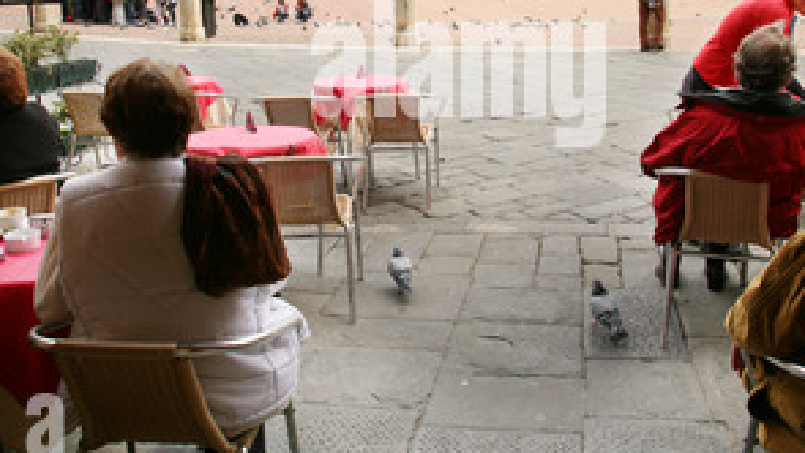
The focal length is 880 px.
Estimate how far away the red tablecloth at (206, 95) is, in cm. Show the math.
Edge pixels: (192, 75), (204, 112)
Physical span: about 21.5 cm
Apparent span = sqrt((204 - 192)^2 + (112 - 75)^2) = 39 px
Distance = focal length * physical span / apparent span = 880 * 21.5 / 39 = 485.1 cm
